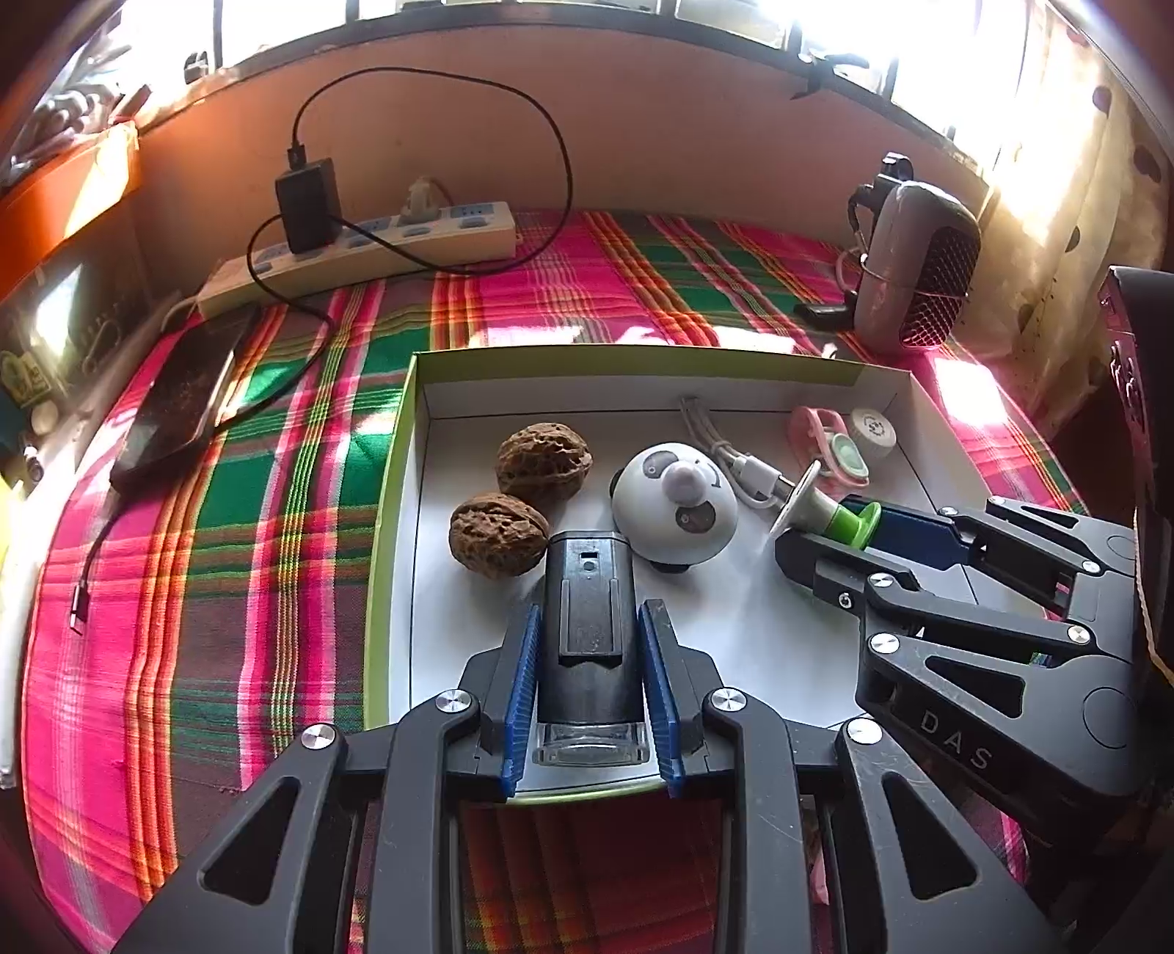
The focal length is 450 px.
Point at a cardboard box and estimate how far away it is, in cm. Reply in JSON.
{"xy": [776, 643], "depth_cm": 13.7}
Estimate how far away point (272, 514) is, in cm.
14.9
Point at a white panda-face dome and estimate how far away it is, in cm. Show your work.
Pixel: (674, 505)
Endpoints: (636, 456), (712, 556)
Span in the image = sqrt((712 - 636)**2 + (556 - 456)**2) = 126 px
Physical span ~ 4.3 cm
Distance = focal length * physical span / span in the image = 450 * 4.3 / 126 = 15.4 cm
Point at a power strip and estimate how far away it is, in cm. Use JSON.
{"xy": [467, 233], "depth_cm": 26.3}
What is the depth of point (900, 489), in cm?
18.4
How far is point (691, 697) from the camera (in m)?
0.08
